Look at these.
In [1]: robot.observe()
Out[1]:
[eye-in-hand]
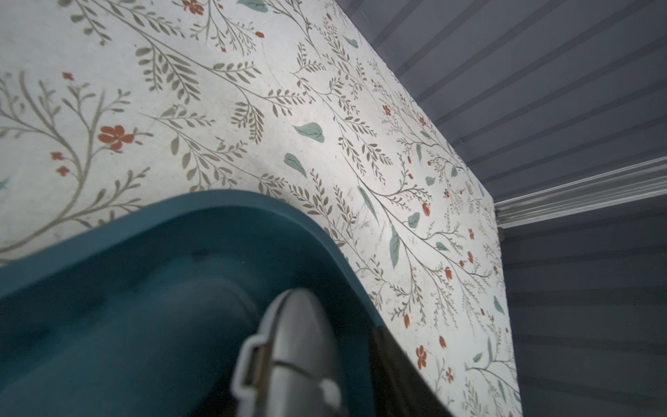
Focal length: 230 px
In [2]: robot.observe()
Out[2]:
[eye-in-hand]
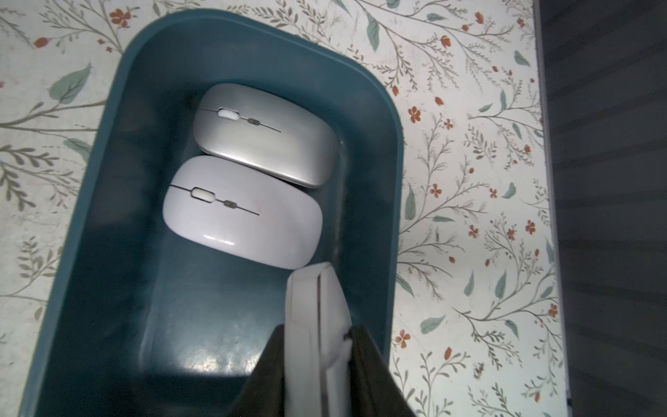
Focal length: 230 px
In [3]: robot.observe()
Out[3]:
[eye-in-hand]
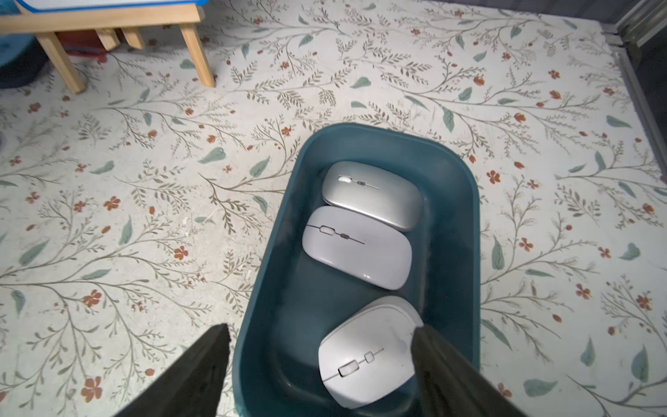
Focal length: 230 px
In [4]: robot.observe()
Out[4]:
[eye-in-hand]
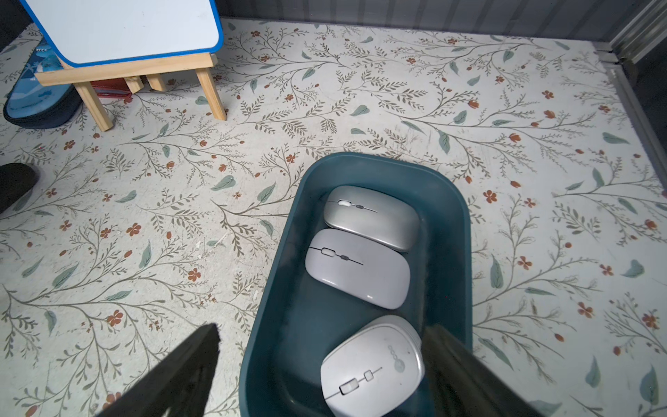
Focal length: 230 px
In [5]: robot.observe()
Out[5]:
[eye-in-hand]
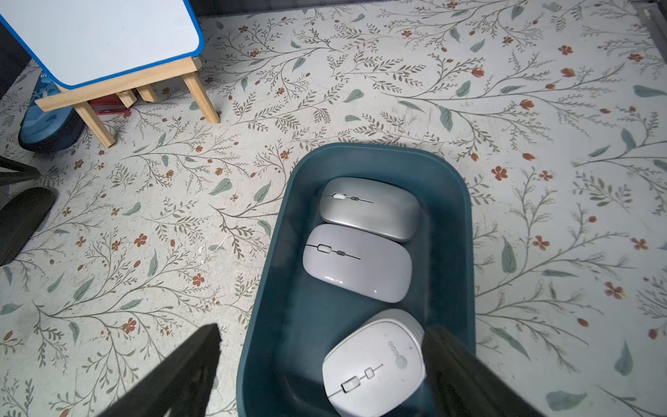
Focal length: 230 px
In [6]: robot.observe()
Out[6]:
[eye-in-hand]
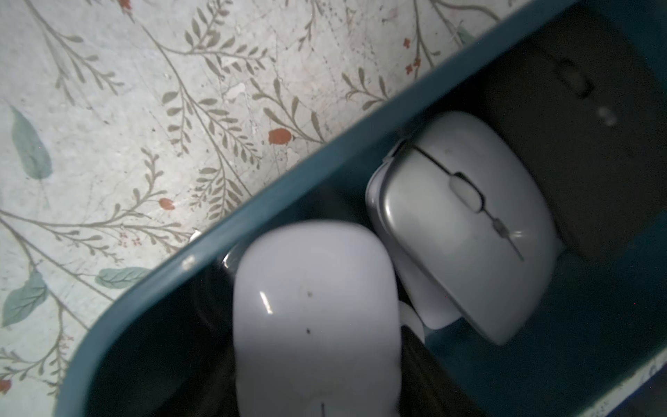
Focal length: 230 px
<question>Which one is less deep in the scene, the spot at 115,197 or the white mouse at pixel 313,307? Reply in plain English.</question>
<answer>I'd say the white mouse at pixel 313,307.</answer>
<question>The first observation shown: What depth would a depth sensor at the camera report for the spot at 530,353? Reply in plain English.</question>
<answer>The depth is 37.6cm.</answer>
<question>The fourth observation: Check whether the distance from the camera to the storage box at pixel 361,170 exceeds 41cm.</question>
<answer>No.</answer>
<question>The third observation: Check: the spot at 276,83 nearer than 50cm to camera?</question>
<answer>Yes.</answer>
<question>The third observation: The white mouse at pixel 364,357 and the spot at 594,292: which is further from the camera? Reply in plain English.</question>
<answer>I'd go with the spot at 594,292.</answer>
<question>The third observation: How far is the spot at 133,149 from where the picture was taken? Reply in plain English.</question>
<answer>It's roughly 29.5cm from the lens.</answer>
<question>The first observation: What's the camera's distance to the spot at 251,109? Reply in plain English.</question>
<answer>17.2cm from the camera.</answer>
